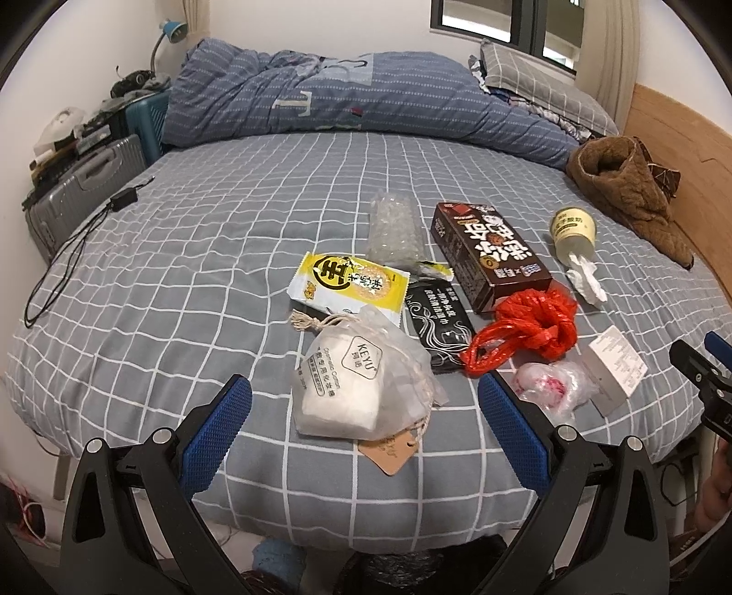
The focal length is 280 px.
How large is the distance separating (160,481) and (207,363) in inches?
7.67

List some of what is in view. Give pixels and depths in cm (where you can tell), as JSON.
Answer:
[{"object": "blue striped duvet", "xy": [348, 101], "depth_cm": 69.0}, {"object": "blue desk lamp", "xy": [171, 29]}, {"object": "bed", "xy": [183, 256], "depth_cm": 31.9}, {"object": "grey suitcase", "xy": [78, 192]}, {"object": "black cable", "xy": [68, 256]}]

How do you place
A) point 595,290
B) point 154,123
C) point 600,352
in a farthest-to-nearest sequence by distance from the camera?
point 154,123
point 595,290
point 600,352

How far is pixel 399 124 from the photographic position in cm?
74.8

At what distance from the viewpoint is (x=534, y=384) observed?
16.6 cm

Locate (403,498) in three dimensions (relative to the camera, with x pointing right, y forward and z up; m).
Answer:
(0.029, 0.164, -0.141)

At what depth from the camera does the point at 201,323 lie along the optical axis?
0.812 feet

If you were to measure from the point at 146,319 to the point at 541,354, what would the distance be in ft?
1.321

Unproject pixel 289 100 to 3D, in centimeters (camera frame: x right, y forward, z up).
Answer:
(-22.8, 69.3, 62.3)

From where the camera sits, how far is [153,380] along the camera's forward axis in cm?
19.8

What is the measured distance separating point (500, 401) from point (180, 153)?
104.8cm

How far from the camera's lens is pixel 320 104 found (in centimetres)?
70.0

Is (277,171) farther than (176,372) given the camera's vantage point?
Yes

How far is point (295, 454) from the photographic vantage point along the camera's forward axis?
0.174 m

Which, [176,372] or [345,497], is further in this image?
[176,372]

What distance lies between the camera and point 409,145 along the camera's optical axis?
71.6 centimetres

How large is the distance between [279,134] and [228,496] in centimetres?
94.1

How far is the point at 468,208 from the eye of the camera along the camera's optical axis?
335mm
